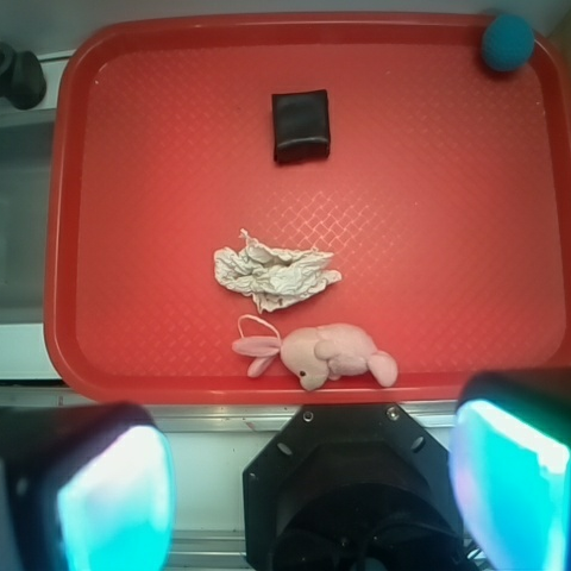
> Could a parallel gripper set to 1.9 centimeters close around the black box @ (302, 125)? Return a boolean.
False
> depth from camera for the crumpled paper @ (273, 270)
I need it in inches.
10.9 inches
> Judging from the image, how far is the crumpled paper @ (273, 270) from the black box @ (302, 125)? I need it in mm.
110 millimeters
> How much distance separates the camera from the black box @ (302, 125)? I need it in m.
0.287 meters
